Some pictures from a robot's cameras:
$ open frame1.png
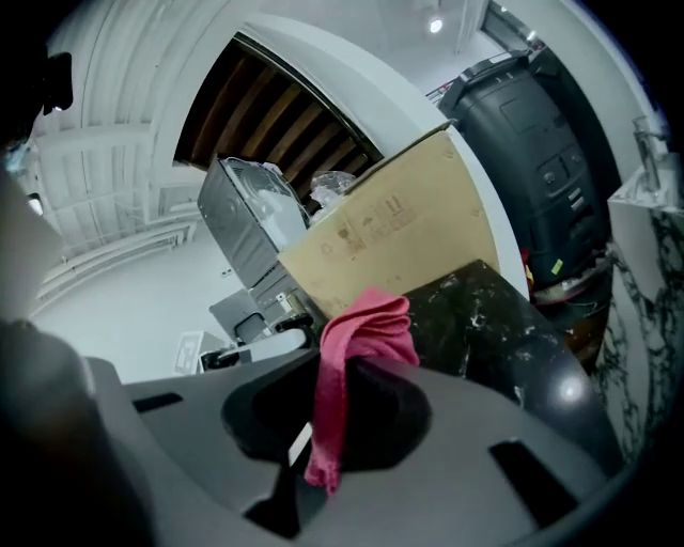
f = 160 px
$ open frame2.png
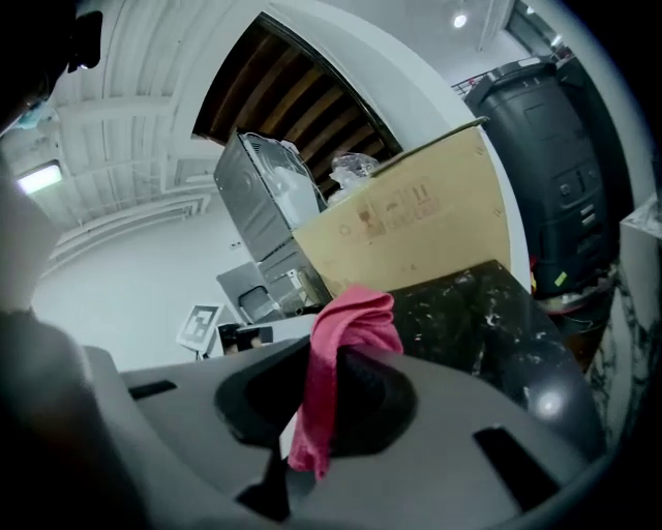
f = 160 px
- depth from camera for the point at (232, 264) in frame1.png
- Around 105 centimeters.
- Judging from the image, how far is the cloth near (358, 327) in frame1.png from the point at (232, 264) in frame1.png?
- The distance is about 120 centimeters.
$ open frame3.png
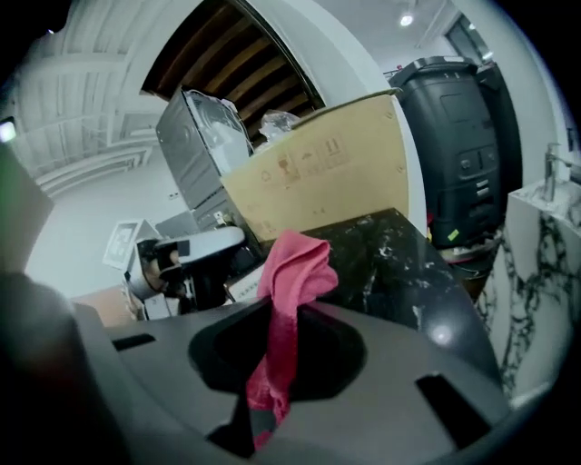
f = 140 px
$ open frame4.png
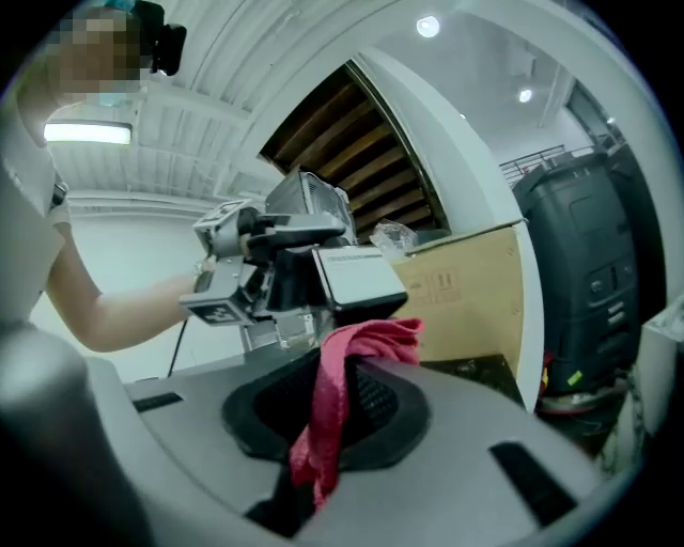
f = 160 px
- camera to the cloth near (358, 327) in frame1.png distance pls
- Approximately 10 centimeters.
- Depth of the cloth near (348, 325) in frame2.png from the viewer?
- Approximately 10 centimeters.
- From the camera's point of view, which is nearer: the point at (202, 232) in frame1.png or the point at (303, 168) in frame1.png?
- the point at (303, 168) in frame1.png
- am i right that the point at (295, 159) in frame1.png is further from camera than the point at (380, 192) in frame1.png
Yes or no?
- yes
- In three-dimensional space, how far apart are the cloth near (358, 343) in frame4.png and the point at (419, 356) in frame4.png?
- Roughly 35 centimeters.
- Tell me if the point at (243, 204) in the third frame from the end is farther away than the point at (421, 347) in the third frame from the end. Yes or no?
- yes
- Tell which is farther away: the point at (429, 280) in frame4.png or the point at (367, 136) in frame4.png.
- The farther one is the point at (367, 136) in frame4.png.
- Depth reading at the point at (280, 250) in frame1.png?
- It's 85 centimeters away.
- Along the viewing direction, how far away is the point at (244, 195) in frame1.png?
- 81 centimeters or so.
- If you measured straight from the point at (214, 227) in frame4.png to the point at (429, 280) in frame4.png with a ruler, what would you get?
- My estimate is 37 centimeters.
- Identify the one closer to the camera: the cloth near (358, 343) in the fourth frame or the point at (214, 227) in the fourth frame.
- The cloth near (358, 343) in the fourth frame, I think.
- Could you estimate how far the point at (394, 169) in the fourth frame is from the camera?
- Its depth is about 155 centimeters.
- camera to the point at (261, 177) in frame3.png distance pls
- I'd estimate 36 centimeters.
